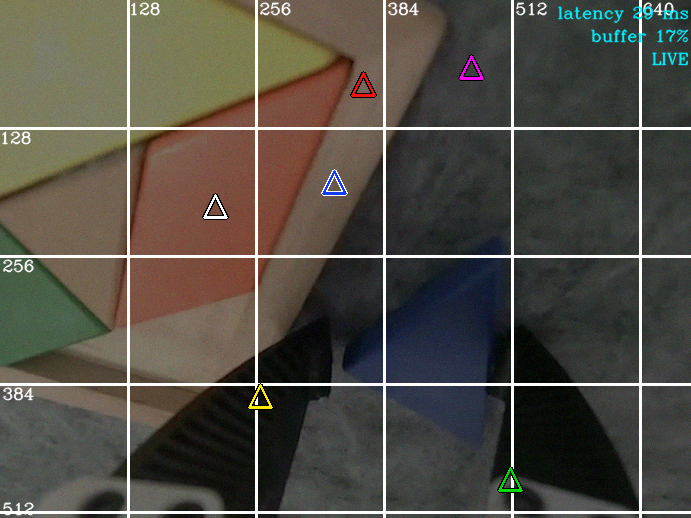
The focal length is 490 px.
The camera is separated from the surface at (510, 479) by 7.5 cm.
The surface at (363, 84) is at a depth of 7.4 cm.
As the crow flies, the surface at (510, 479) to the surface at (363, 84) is 6.4 cm.
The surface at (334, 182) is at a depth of 8.6 cm.
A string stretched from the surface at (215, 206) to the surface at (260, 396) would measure 3.8 cm.
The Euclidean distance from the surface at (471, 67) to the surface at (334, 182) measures 2.9 cm.
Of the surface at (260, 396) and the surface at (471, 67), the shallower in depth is the surface at (471, 67).
